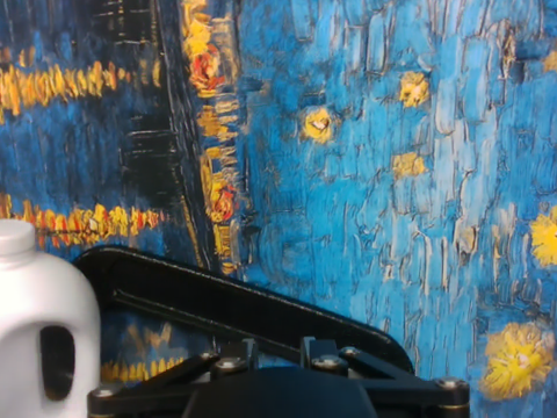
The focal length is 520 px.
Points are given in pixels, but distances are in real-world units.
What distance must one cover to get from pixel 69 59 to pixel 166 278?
18.0cm

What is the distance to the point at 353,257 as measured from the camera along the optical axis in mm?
406

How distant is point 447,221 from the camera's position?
15.39 inches

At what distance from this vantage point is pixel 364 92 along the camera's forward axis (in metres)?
0.376

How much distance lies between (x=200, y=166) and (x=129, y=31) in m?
0.109

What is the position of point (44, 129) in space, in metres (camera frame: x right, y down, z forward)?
(-0.179, -0.061, 0.407)

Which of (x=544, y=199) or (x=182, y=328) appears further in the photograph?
(x=182, y=328)

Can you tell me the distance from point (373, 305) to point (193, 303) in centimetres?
14.2

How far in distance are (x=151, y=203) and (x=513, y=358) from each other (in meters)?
0.308

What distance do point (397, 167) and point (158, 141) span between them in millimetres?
181

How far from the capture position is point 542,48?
1.166 ft

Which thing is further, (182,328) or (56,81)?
(182,328)

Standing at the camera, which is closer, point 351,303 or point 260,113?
point 260,113

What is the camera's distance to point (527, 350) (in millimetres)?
407

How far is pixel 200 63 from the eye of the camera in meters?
0.383

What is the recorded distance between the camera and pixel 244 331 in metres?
0.417

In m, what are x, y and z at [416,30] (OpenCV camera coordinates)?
(0.096, -0.124, 0.363)

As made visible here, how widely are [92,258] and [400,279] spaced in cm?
24.3

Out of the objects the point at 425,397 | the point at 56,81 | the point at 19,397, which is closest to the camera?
the point at 425,397

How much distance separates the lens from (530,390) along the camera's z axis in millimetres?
415

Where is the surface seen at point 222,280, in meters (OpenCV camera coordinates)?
(-0.044, 0.056, 0.412)

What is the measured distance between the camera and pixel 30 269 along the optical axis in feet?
1.153

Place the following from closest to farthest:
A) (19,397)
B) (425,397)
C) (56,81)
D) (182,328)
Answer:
1. (425,397)
2. (19,397)
3. (56,81)
4. (182,328)
